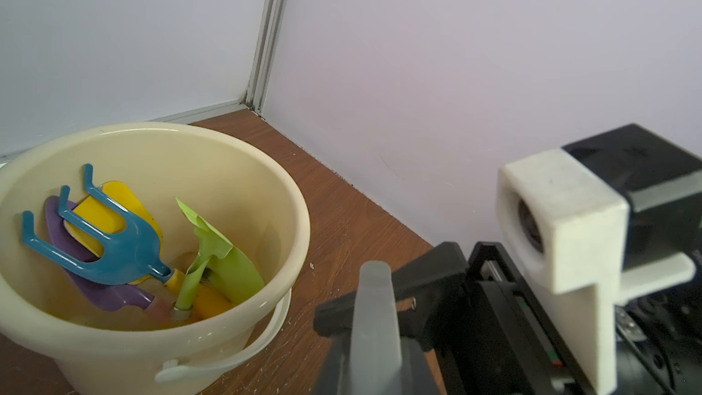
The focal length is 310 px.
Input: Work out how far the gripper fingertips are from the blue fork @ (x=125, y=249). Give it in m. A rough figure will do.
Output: Approx. 0.28 m
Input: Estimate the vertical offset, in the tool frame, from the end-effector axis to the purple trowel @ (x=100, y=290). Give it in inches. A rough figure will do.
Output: Down 4 in
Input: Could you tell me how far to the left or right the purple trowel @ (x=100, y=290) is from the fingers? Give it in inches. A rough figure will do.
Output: Left 9 in
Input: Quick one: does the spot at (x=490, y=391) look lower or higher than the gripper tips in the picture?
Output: Lower
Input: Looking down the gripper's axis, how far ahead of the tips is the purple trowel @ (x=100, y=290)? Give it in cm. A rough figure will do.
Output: Approx. 12 cm
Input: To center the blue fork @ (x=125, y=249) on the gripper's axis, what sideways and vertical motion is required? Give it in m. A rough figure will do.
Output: Left 0.22 m, down 0.09 m
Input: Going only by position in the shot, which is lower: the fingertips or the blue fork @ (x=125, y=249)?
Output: The fingertips
